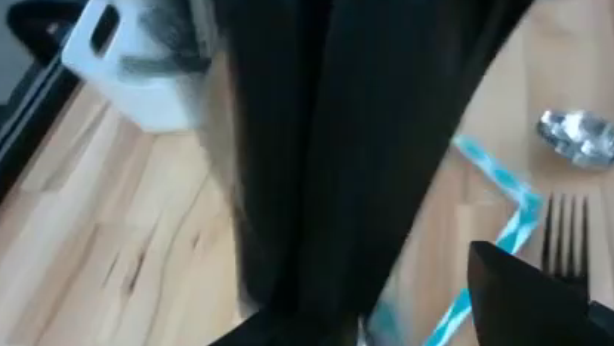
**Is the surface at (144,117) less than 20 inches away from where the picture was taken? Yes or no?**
Yes

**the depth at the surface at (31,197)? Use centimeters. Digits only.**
40.5

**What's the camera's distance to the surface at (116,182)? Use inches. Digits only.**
15.3

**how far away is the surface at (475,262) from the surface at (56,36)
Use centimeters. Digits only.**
52.8

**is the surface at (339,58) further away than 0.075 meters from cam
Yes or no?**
No

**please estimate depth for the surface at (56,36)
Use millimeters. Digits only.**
514

